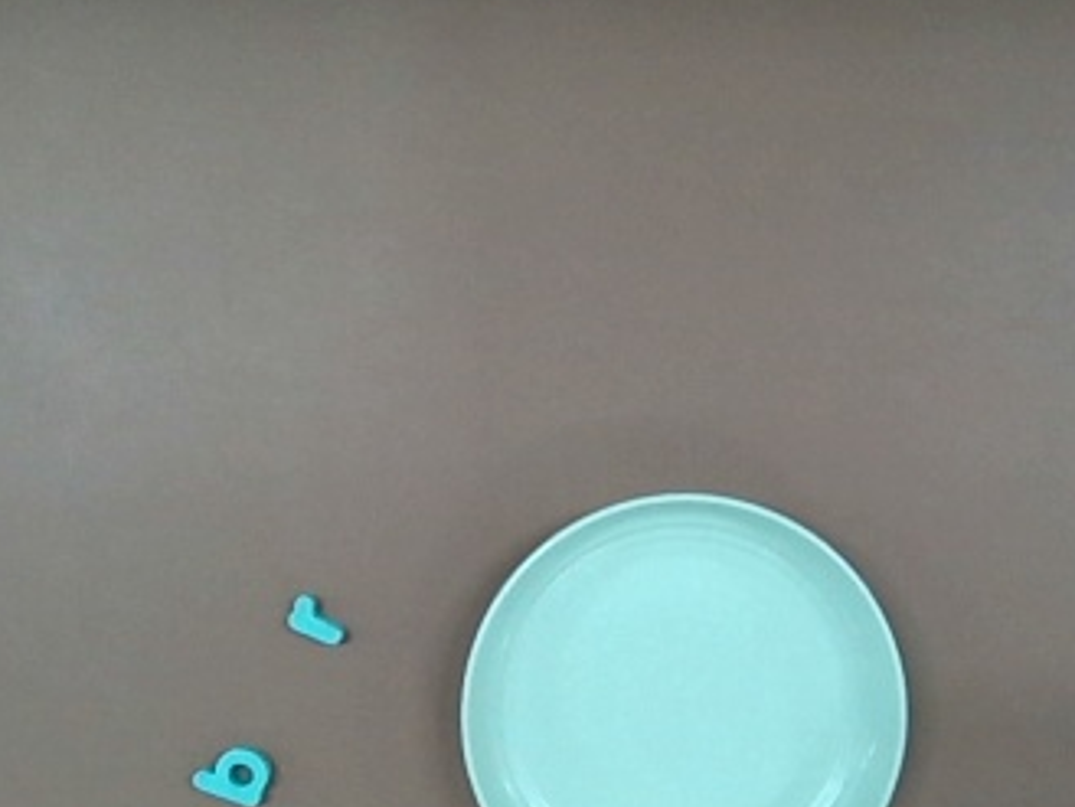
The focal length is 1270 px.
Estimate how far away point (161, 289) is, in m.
0.581
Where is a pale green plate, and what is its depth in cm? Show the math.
Pixel: (684, 687)
Endpoints: (464, 691), (902, 740)
Span in pixels = sqrt((902 - 464)^2 + (740 - 691)^2) = 441 px
Actual span: about 19.7 cm
Depth = focal length * actual span / span in pixels = 1270 * 19.7 / 441 = 56.7 cm
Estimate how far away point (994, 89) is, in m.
0.584
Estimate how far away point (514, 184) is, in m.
0.582
